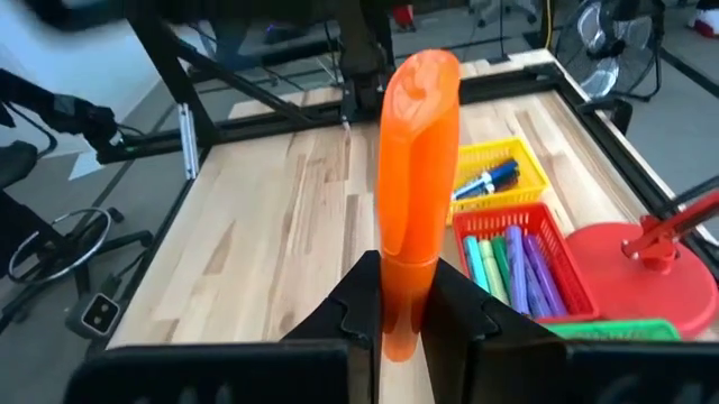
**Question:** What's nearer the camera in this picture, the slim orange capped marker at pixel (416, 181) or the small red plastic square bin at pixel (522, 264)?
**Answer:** the slim orange capped marker

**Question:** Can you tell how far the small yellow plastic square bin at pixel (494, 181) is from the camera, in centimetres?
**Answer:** 52.7cm

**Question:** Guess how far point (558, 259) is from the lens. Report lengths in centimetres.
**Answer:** 39.8cm

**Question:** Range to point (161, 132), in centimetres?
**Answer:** 85.2cm

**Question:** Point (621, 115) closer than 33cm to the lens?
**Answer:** no

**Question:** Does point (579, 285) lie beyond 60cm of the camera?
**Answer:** no

